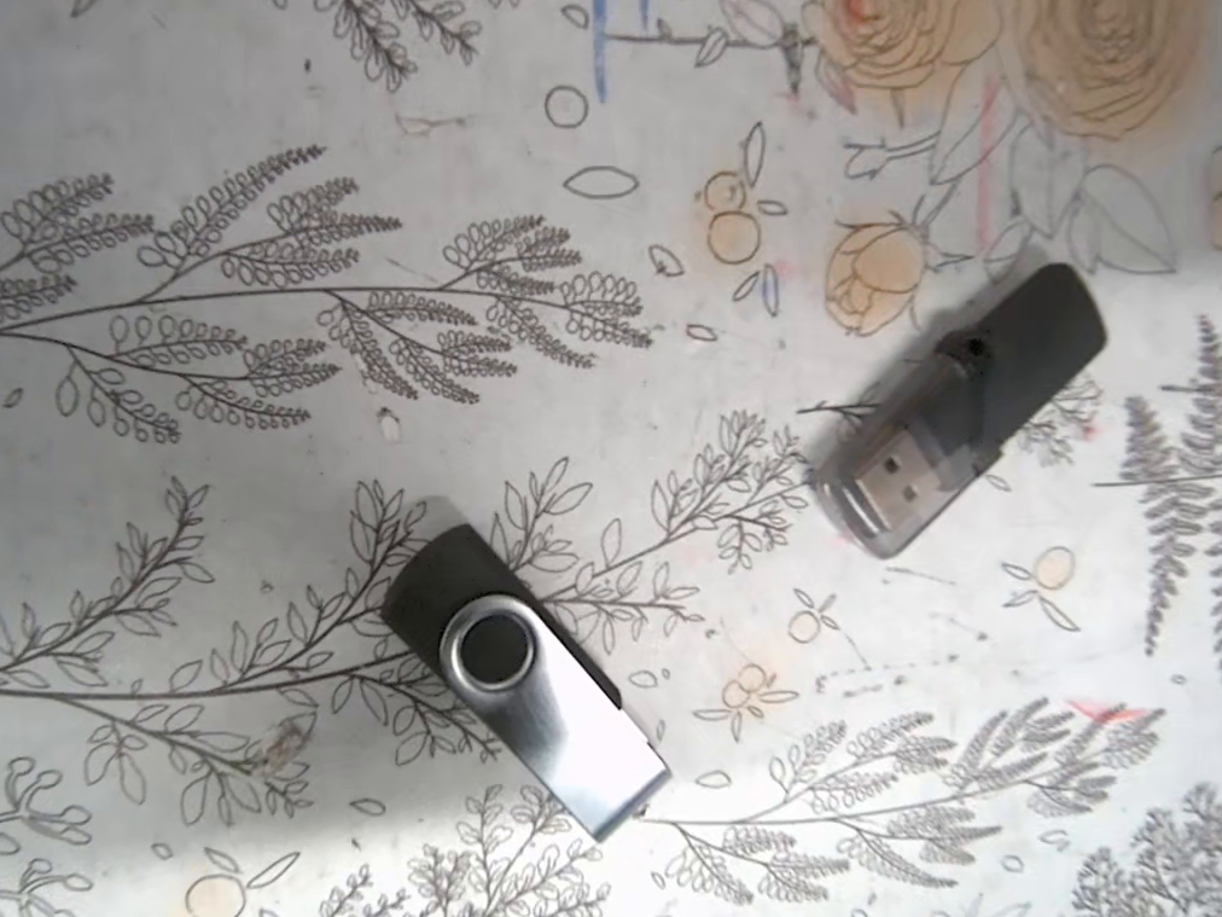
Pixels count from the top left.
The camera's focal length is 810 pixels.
The physical width of the grey usb flash drive at pixel (962, 407) comes out to 18 mm.
The camera's distance to the black usb flash drive at pixel (517, 682) comes out to 129 mm.
In this image, the depth of the grey usb flash drive at pixel (962, 407) is roughly 134 mm.
Straight-line distance, the black usb flash drive at pixel (517, 682) to the grey usb flash drive at pixel (962, 407): 84 mm.
